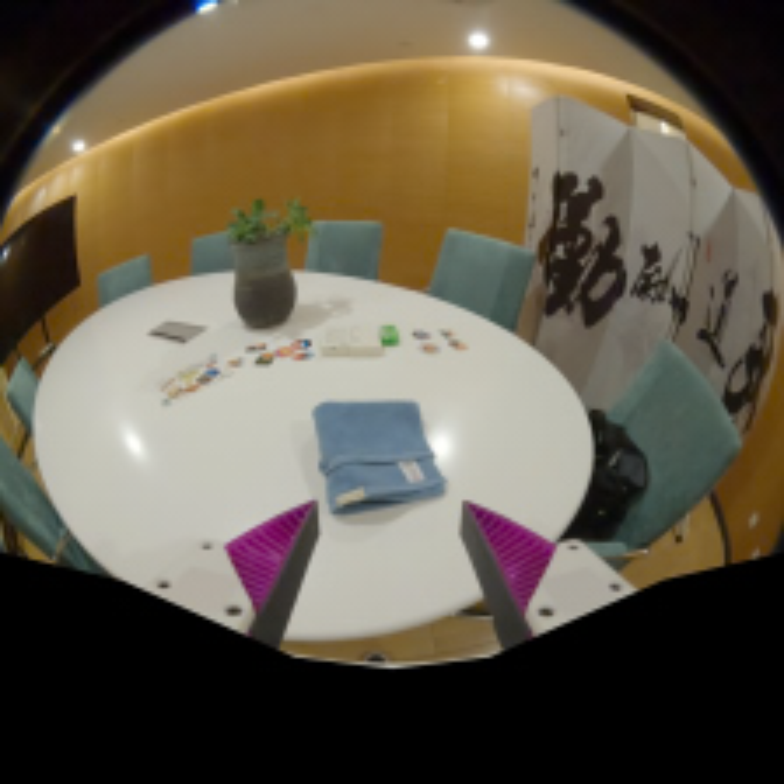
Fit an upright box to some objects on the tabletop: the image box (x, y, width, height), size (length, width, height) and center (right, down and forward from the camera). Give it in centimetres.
- folded blue towel: [312, 402, 132, 112]; [17.7, 17.0, 6.6]; [-2.4, 9.6, 47.2] cm

